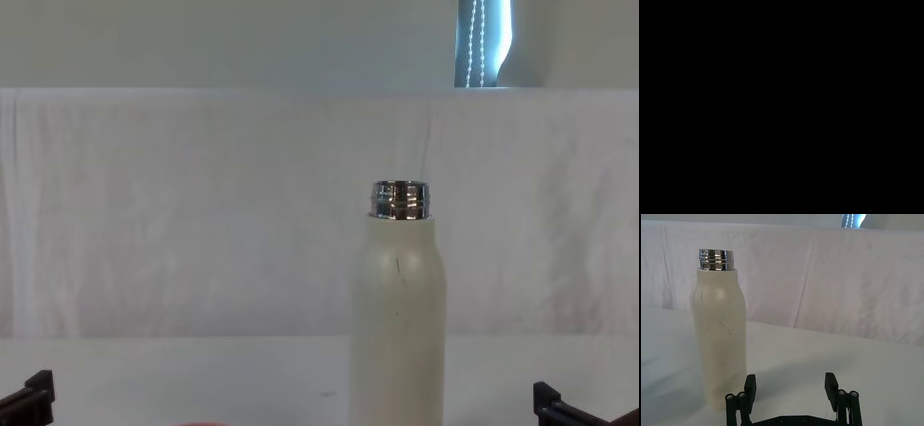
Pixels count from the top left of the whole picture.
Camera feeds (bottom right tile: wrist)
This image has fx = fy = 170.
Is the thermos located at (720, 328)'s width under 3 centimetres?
no

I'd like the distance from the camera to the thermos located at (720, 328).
8.4 inches

